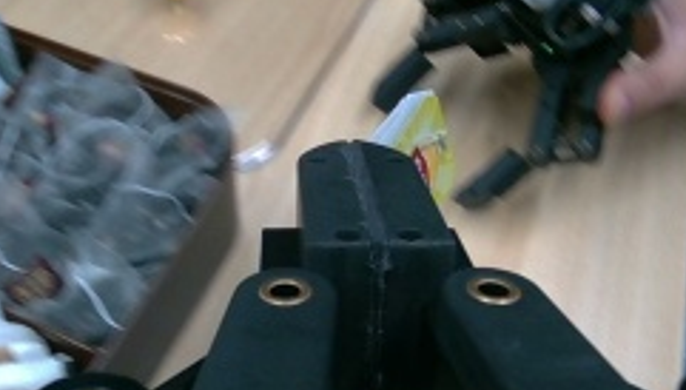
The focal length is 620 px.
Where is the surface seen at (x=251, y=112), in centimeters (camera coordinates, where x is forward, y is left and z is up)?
(37.2, 5.6, 5.0)

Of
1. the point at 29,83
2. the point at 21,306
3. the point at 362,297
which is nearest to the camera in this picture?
the point at 362,297

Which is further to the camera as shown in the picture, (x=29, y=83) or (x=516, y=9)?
(x=516, y=9)

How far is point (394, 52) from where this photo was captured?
41.9 centimetres

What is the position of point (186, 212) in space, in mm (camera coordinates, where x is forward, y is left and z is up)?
(251, 65, -7)

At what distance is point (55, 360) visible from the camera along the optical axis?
0.712ft

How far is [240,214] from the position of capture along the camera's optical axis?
0.325m

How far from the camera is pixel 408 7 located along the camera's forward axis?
452mm

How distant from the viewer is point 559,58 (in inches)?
12.24

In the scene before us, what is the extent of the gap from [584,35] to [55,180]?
24.7cm

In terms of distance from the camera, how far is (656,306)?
1.030 feet

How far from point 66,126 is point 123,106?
0.027 m

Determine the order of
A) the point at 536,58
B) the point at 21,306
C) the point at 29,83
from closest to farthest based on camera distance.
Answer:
the point at 21,306, the point at 29,83, the point at 536,58

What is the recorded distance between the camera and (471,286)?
3.17 inches

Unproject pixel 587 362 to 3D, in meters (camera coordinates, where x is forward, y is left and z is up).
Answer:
(0.066, -0.026, -0.018)

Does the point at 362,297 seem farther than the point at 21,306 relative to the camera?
No

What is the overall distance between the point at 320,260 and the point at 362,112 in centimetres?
30.1

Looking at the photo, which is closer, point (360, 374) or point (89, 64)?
point (360, 374)

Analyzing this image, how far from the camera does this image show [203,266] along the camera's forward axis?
0.903ft

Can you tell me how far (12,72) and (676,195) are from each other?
1.202ft

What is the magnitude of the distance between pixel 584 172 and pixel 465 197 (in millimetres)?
89

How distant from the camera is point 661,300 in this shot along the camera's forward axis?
316mm
